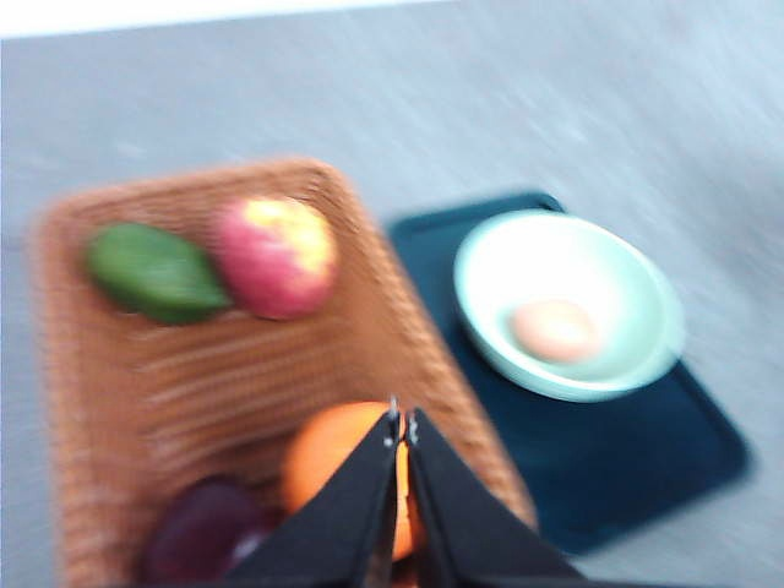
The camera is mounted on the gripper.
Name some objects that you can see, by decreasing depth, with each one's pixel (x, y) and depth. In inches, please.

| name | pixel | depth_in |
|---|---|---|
| light green bowl | [507, 261] | 16.5 |
| brown egg | [555, 331] | 15.5 |
| dark blue tray | [593, 473] | 13.8 |
| red yellow apple | [277, 256] | 12.9 |
| brown wicker basket | [141, 410] | 12.7 |
| orange fruit | [325, 441] | 10.7 |
| dark purple eggplant | [214, 523] | 9.5 |

